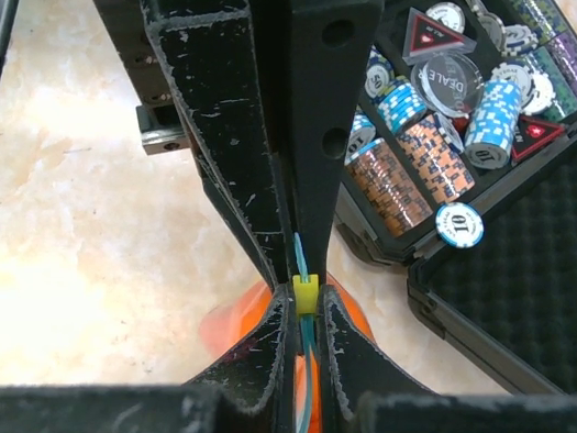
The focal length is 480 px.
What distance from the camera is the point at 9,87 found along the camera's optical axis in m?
0.368

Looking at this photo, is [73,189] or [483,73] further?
[483,73]

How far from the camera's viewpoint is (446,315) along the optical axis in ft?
1.075

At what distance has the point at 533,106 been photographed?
1.392ft

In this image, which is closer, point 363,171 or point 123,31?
point 123,31

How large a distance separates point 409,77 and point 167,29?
34.1 centimetres

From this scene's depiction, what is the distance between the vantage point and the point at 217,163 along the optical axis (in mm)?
125

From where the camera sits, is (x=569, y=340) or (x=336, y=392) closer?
(x=336, y=392)

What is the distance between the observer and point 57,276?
13.57 inches

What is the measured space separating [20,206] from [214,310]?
0.156 meters

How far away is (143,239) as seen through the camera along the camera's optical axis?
366 millimetres

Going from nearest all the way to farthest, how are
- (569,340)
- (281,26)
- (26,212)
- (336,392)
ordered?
(336,392) < (281,26) < (569,340) < (26,212)

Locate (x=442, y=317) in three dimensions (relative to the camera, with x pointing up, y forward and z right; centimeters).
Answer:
(-7.3, 33.5, 11.2)

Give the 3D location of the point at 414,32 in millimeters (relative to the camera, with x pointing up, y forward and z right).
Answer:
(164, 420, 113)

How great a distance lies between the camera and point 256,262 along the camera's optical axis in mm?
175

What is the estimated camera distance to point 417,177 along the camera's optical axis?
38.1cm

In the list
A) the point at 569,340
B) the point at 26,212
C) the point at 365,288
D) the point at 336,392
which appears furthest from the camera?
the point at 365,288

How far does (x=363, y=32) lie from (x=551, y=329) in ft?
0.996

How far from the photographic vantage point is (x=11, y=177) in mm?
353

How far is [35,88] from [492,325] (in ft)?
1.258

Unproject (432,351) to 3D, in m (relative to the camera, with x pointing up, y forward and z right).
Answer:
(-0.118, 0.405, 0.127)

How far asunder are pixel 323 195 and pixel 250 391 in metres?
0.076

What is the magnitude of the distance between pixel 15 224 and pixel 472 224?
34.0 cm
